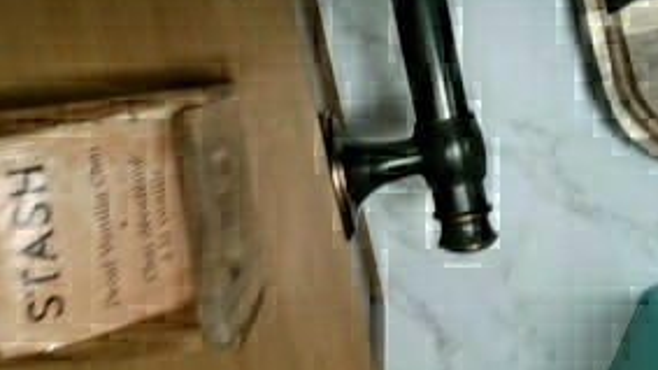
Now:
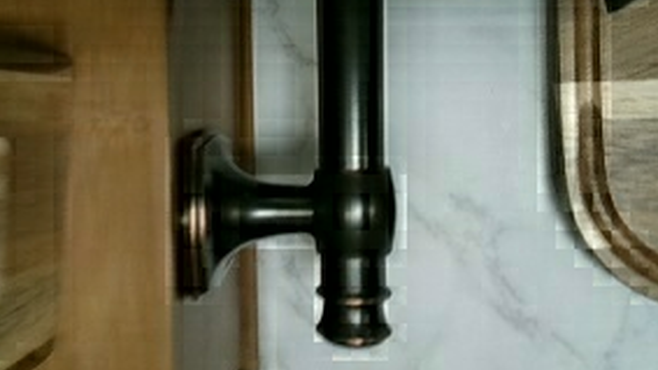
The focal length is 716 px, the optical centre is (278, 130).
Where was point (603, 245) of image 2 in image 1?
[643, 136]
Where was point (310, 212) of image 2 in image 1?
[419, 158]
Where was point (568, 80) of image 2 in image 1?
[591, 9]
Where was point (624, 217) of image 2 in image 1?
[656, 110]
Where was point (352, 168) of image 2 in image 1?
[444, 117]
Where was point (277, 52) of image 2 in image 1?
[345, 36]
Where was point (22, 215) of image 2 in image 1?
[238, 199]
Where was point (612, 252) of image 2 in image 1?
[652, 140]
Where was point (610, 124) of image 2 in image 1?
[631, 38]
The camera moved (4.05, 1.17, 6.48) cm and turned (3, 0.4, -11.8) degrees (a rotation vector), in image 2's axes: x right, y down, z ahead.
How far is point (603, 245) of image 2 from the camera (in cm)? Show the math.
Same point in image 1: (643, 136)
Lens distortion: small
Without the rotation = (643, 136) rotated by (-3, -0.4, 11.8) degrees = (626, 247)
Shift in x = 626 - 603 = 23 px
Pixels from centre = 626 - 278 = 348 px
Depth = (focal length × move right - pixels from centre × move ahead) / shift = (716 × 4.05 - 348 × 6.48) / 23 = (2899.8 - 2255.04) / 23 = 644.76 / 23 = 28.0 cm
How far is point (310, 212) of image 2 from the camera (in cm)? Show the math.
Same point in image 1: (419, 158)
Lens distortion: small
Without the rotation = (419, 158) rotated by (-3, -0.4, 11.8) degrees = (402, 223)
Shift in x = 402 - 310 = 92 px
Pixels from centre = 402 - 278 = 124 px
Depth = (focal length × move right - pixels from centre × move ahead) / shift = (716 × 4.05 - 124 × 6.48) / 92 = (2899.8 - 803.52) / 92 = 2096.28 / 92 = 22.8 cm
